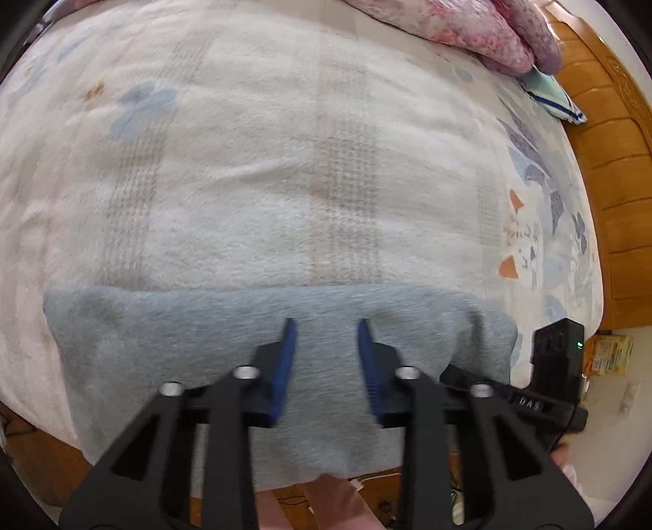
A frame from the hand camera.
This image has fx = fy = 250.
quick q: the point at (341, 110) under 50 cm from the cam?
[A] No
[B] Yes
B

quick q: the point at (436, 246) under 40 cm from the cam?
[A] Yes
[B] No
A

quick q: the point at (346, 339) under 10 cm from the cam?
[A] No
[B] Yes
A

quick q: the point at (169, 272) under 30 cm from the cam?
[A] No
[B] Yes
B

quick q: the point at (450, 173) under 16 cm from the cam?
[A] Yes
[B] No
B

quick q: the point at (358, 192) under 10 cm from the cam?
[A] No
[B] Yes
A

